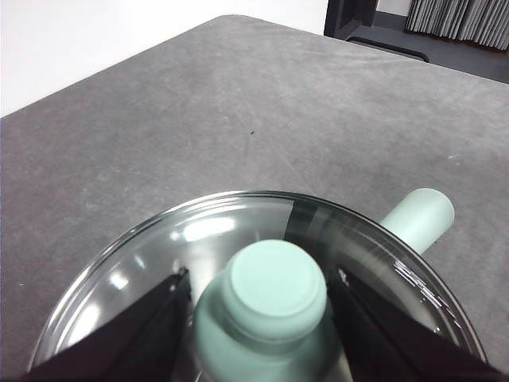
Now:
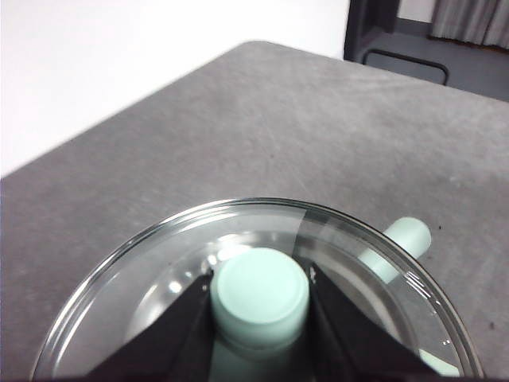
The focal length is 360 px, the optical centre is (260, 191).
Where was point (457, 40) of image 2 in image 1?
[433, 35]
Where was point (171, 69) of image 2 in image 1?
[137, 38]
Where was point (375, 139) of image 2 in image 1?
[366, 116]
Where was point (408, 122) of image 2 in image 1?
[399, 99]
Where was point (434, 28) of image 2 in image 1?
[411, 22]
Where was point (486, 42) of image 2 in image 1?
[460, 37]
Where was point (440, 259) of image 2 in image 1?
[445, 243]
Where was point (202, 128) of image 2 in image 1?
[172, 102]
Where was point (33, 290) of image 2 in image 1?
out of view
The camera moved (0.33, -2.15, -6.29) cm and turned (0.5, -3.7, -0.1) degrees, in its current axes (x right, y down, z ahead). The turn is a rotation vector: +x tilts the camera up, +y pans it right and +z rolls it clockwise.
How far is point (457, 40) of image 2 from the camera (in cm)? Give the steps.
In image 1: (433, 35)
Lens distortion: small
Without the rotation = (433, 35) rotated by (-0.5, 3.7, 0.1) degrees = (462, 34)
Parallax in y = 34 − 40 = -6 px, too small to triangulate
Depth by eye ≈ 289.5 cm
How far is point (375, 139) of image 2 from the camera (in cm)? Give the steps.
In image 1: (366, 116)
Lens distortion: small
Without the rotation = (366, 116) rotated by (-0.5, 3.7, 0.1) degrees = (392, 118)
Parallax in y = 118 − 139 = -21 px
Pixels from centre = 118 − 191 = -73 px
Depth = (focal length × move down − pixels from centre × move ahead) ÷ parallax = (360 × (-2.15) − (-73) × (-6.29)) ÷ (-21) = (-774 − 459.17) ÷ (-21) = -1233.17 ÷ (-21) = 58.7 cm
